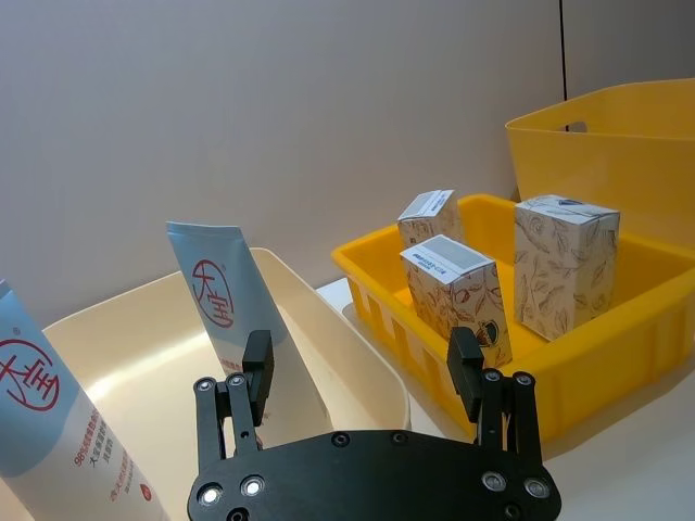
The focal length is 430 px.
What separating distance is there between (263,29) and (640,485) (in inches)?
17.78

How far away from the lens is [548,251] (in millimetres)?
294

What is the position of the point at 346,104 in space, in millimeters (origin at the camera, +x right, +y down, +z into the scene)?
(1, -170, 459)

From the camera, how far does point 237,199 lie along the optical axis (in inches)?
17.71

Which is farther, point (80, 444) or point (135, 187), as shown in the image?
point (135, 187)

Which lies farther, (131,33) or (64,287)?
(64,287)

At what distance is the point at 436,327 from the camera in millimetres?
294

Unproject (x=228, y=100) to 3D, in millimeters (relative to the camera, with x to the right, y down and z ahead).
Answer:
(-115, -158, 415)

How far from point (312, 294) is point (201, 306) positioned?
126 mm

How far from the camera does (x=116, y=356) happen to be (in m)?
0.43

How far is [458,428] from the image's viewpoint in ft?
0.92

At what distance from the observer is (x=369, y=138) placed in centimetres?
48.1

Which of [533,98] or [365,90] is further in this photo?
[533,98]

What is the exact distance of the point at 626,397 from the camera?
0.27 meters

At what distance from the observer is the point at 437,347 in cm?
24.8

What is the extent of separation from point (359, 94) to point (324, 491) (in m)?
0.42

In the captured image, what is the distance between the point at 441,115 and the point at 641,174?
223mm

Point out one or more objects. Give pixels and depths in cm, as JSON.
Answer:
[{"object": "light-blue tube", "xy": [217, 293], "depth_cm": 21.4}]
